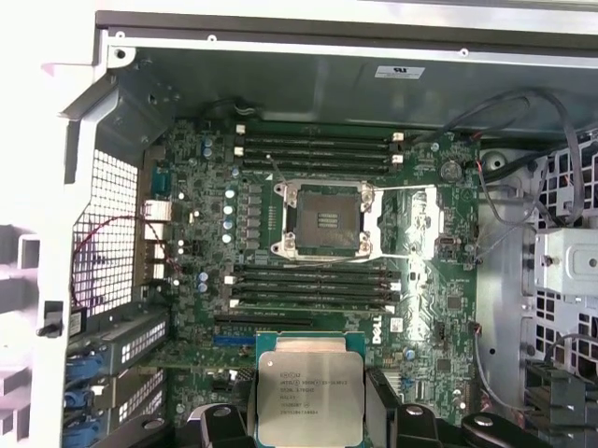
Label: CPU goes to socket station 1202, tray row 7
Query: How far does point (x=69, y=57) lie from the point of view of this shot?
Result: approx. 7.8 inches
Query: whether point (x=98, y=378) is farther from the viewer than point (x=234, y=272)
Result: no
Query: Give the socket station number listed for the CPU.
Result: Socket station 1202
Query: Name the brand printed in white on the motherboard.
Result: Dell
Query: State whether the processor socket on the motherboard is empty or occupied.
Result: Empty
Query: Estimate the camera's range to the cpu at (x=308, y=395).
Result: approx. 5.6 inches
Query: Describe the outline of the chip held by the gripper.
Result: It is roughly square with flat sides.
